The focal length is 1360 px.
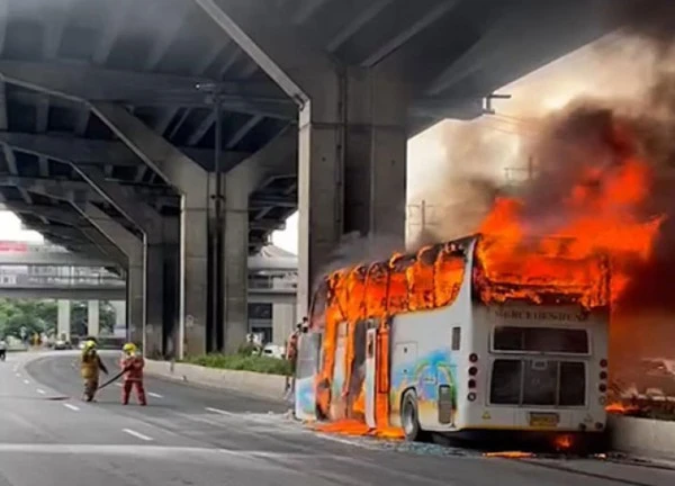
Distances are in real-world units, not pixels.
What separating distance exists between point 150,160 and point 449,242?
3920 centimetres

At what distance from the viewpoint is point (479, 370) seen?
18.7m

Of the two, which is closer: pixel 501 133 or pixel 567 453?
pixel 567 453

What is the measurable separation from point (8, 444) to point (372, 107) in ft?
63.1

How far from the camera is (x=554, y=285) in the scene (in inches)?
743

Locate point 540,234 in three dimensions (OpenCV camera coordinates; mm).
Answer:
(2919, -121, 19594)

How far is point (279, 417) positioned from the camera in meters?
27.5

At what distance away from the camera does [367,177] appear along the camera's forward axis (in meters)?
36.4

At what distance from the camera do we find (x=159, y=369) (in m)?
60.2

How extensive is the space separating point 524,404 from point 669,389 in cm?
816

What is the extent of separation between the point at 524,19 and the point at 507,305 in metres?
15.3

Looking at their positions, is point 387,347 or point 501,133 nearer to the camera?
point 387,347

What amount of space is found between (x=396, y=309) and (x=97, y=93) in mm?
30586

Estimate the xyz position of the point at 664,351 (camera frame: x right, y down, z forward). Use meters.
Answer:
(5.64, 1.87, 23.53)

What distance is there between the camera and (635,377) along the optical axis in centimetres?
2270

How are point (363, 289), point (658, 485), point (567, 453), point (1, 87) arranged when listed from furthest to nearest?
point (1, 87)
point (363, 289)
point (567, 453)
point (658, 485)

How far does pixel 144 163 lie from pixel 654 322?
173 ft

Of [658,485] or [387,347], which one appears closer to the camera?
[658,485]

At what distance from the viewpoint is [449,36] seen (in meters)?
35.8

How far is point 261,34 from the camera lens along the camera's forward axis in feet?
113

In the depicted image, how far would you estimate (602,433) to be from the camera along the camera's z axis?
1975 centimetres

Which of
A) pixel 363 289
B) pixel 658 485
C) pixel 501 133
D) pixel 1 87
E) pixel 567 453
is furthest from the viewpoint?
pixel 1 87

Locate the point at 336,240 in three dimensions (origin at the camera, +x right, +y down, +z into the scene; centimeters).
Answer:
(-1, -7, 3584)
